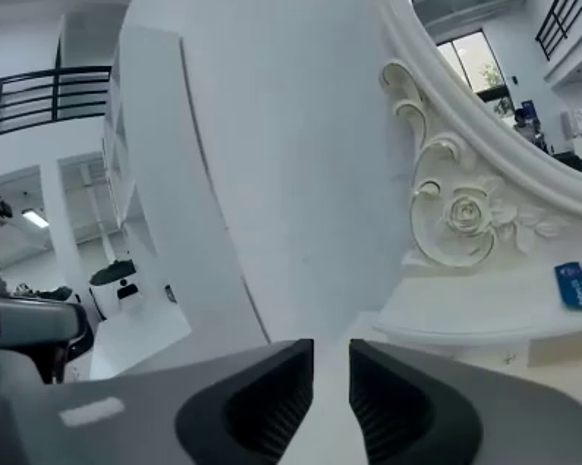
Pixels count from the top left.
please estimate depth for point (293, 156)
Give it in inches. 19.2 inches.
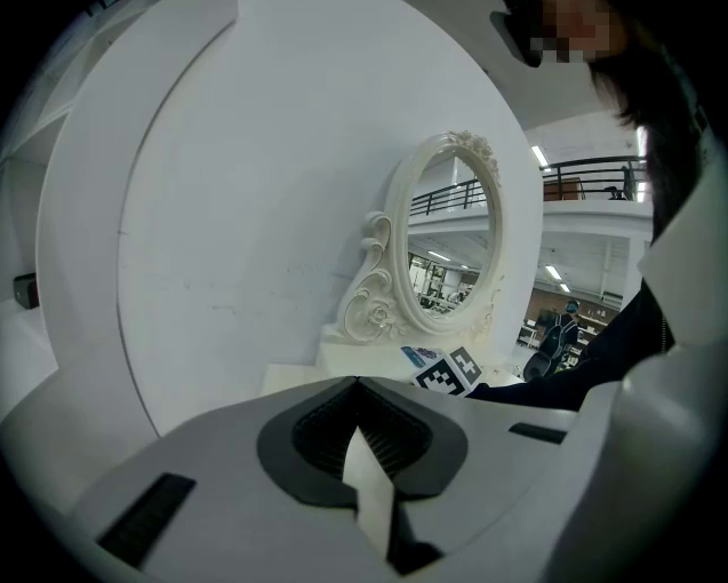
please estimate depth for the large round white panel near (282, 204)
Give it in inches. 13.5 inches.
